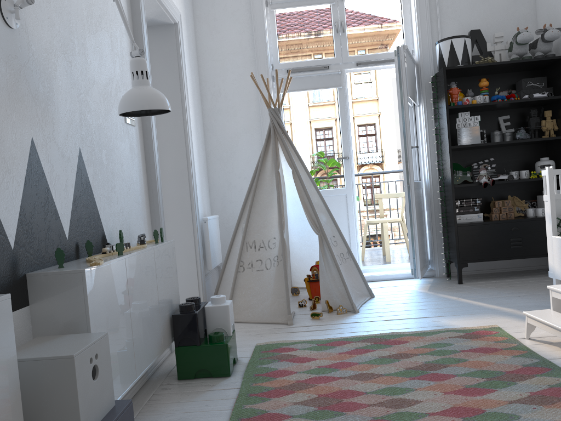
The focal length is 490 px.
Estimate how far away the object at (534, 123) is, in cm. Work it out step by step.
Endpoints: (535, 108), (533, 138)
Physical size ≈ 23.8 cm
Apparent size = √((535 − 533)² + (138 − 108)²) = 30 px
Depth = focal length × physical size / apparent size = 490 × 23.8 / 30 = 388.7 cm
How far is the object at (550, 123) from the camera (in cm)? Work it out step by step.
Endpoints: (547, 110), (550, 137)
Physical size ≈ 21.0 cm
Apparent size = √((550 − 547)² + (137 − 110)²) = 27 px
Depth = focal length × physical size / apparent size = 490 × 21.0 / 27 = 381.1 cm
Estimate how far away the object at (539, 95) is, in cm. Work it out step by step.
Endpoints: (522, 97), (552, 95)
Physical size ≈ 24.0 cm
Apparent size = √((552 − 522)² + (97 − 95)²) = 30 px
Depth = focal length × physical size / apparent size = 490 × 24.0 / 30 = 392.0 cm
